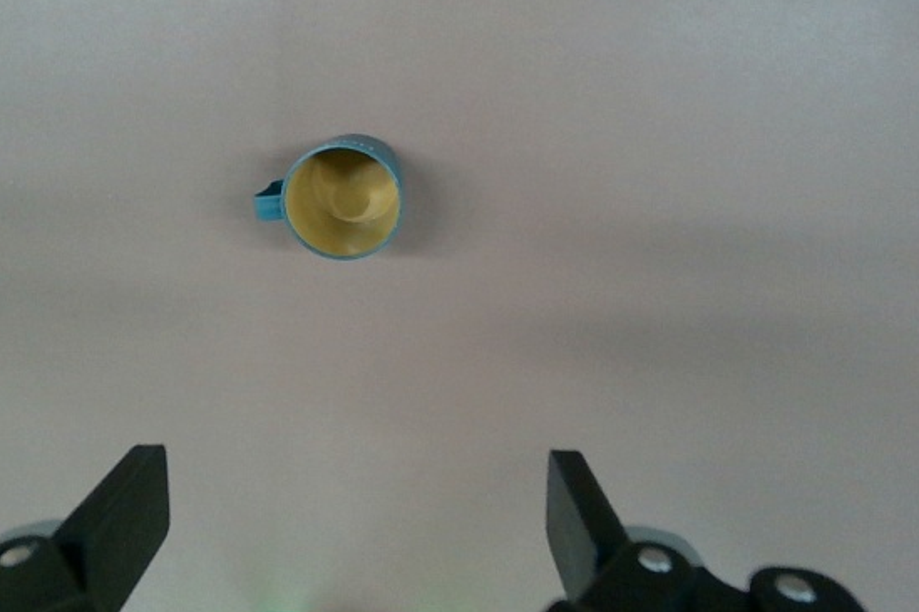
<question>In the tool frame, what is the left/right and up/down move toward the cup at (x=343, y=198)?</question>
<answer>You'd move 0.037 m to the left and 0.041 m up.</answer>
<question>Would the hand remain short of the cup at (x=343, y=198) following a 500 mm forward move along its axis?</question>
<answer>No.</answer>
